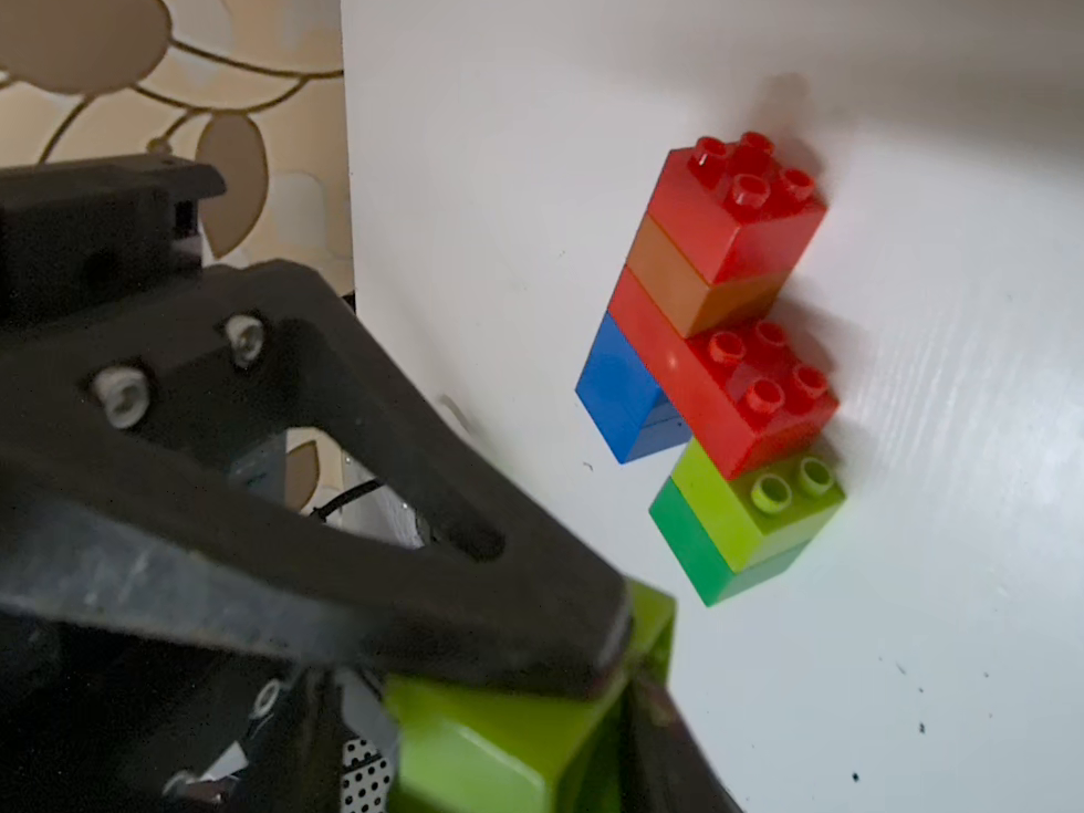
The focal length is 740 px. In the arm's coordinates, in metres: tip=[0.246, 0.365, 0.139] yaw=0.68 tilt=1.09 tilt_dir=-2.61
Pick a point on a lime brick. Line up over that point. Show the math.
Lime brick: at (502, 802)
Going straight down, the gripper lands at: (1037, 466)
Gap right in the image ≈ 0.013 m (as if seen from straight overhead; perspective puts the point's pixel left of the landing spot)
Gap up in the image ≈ 0.003 m
Image right, in the arm's axes = (cos(yaw), sin(yaw)) = (cos(0.68), sin(0.68)) = (0.778, 0.629)
Image up, in the arm's axes = (-sin(yaw), cos(yaw)) = (-0.629, 0.778)
Move = gap right × image right + gap up × image up = 0.013 × (0.778, 0.629) + 0.003 × (-0.629, 0.778) = (0.008, 0.011) m
Target = tip + move = (0.246, 0.365) + (0.008, 0.011) = (0.254, 0.376) m
Distance to move = √(0.008² + 0.011²) = 0.014 m
Lined up to begin with (within 0.02 m)? 0.014 < 0.02, so yes
